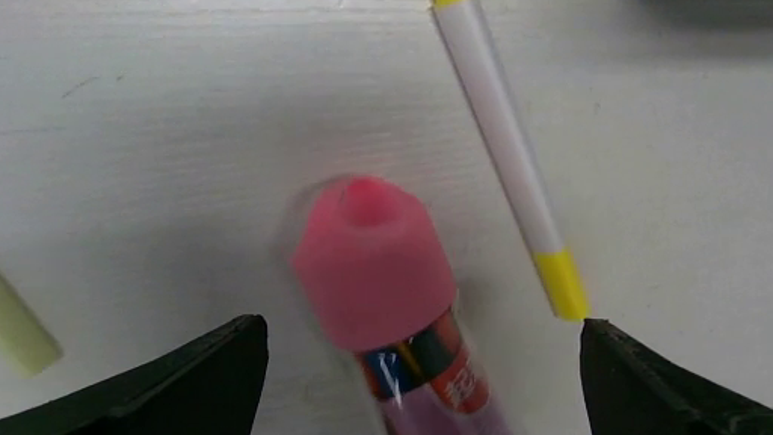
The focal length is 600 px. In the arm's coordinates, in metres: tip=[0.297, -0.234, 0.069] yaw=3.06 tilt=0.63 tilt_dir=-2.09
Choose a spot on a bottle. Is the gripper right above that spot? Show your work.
Bottle: pixel (370, 265)
Going straight down, the gripper lands at: (408, 311)
Error right in the image ≈ -0.009 m
Error up in the image ≈ 0.012 m
Image right, in the arm's axes = (cos(yaw), sin(yaw)) = (cos(3.06), sin(3.06)) = (-0.997, 0.082)
Image up, in the arm's axes = (-sin(yaw), cos(yaw)) = (-0.082, -0.997)
Move = error right × image right + error up × image up = -0.009 × (-0.997, 0.082) + 0.012 × (-0.082, -0.997) = (0.008, -0.013) m
New position = tip + move = (0.297, -0.234) + (0.008, -0.013) = (0.305, -0.247) m
Length of the move = √(0.008² + (-0.013)²) = 0.015 m
Lined up (within 0.02 m)? 0.015 < 0.02, so yes
